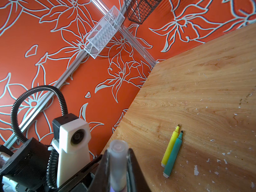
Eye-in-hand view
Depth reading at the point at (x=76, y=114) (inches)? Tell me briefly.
About 24.5 inches.

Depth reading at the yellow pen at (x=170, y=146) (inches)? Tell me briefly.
About 12.7 inches.

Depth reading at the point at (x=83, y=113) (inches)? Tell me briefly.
About 25.2 inches.

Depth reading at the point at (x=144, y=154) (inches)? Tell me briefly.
About 15.3 inches.

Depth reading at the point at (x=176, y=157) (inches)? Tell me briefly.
About 12.0 inches.

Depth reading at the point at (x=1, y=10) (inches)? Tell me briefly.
About 18.7 inches.

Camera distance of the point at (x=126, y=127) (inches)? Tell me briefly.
I'd estimate 23.0 inches.

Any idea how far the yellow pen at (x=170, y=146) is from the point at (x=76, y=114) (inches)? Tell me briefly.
That's roughly 20.6 inches.

